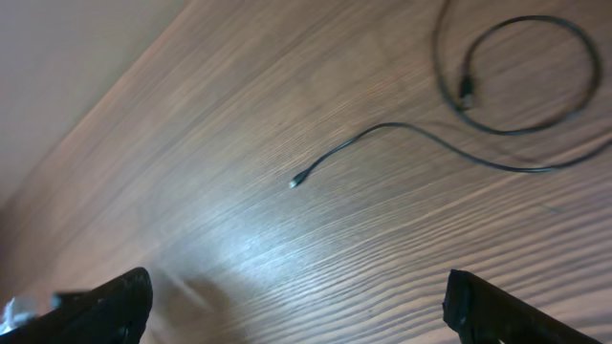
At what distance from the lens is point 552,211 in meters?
0.26

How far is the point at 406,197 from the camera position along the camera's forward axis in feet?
1.05

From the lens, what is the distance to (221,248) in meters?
0.44

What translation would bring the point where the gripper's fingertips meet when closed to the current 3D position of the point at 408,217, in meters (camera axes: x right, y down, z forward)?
(0.109, 0.012, 0.222)

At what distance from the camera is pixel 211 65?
0.50 m

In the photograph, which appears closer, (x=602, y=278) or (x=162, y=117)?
(x=602, y=278)

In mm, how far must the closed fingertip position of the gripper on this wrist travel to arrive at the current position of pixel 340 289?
269

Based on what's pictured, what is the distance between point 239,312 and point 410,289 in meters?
0.23

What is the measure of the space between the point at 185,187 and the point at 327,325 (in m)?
0.30

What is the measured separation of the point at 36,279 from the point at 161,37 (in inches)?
24.36

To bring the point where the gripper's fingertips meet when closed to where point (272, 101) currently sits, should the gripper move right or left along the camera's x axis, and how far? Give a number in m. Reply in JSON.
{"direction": "left", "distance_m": 0.042}

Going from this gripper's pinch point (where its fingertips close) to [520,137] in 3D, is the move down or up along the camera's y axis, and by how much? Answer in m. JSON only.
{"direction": "up", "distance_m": 0.066}

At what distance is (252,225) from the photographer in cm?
41.4

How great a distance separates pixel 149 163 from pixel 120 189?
0.304 ft

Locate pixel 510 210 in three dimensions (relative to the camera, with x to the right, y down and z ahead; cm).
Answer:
(18.5, 3.5, 27.4)

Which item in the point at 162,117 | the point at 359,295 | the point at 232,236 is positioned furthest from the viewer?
the point at 162,117

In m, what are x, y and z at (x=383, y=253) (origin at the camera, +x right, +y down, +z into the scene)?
(0.085, 0.086, 0.324)

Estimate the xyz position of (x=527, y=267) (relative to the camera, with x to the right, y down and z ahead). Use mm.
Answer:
(192, 82, 263)

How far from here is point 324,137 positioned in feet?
1.24

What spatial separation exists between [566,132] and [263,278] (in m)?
0.35

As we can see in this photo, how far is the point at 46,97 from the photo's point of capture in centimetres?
62.8

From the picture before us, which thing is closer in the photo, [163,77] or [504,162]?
[504,162]

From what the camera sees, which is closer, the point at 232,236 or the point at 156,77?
the point at 232,236

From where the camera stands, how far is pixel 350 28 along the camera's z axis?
380 millimetres

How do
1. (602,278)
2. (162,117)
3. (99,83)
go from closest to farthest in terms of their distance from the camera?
1. (602,278)
2. (162,117)
3. (99,83)

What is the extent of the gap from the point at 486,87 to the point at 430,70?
0.06 meters

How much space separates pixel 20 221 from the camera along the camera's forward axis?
0.79 metres
